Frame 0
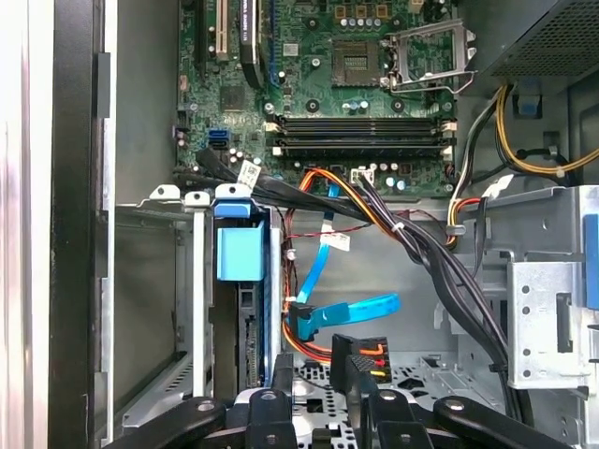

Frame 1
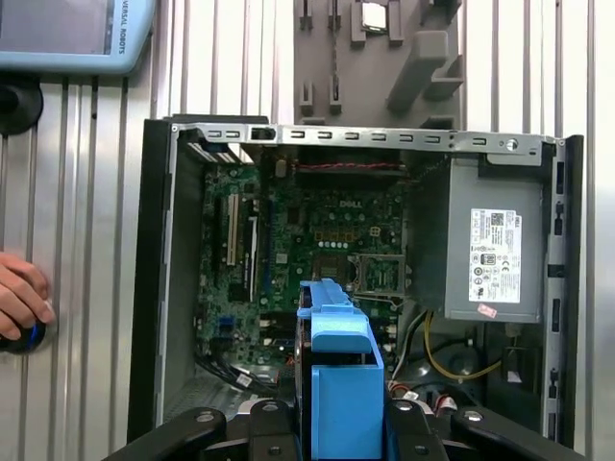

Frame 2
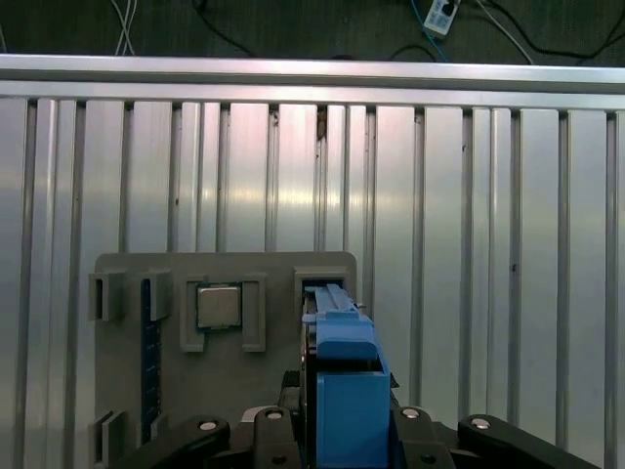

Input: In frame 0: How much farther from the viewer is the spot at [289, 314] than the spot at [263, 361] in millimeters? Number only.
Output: 55
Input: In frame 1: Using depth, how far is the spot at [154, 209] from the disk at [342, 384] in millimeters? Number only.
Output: 251
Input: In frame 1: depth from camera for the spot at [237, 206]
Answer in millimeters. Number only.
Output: 455
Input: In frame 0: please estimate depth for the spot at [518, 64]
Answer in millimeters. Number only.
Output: 275
